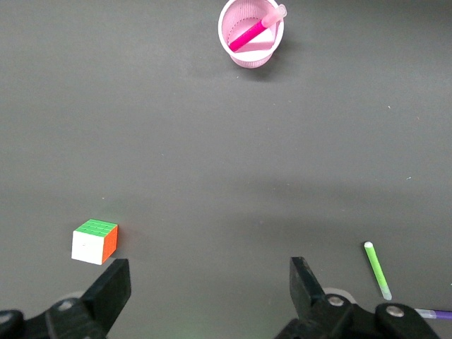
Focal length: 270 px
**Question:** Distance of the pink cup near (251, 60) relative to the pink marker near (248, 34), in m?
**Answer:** About 0.05 m apart.

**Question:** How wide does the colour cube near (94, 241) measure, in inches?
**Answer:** Around 3 in across.

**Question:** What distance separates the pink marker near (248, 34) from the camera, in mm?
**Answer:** About 405 mm from the camera.

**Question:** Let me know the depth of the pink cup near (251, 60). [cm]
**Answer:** It's roughly 39 cm from the lens.

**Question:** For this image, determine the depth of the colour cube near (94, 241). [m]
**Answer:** That's 0.51 m.

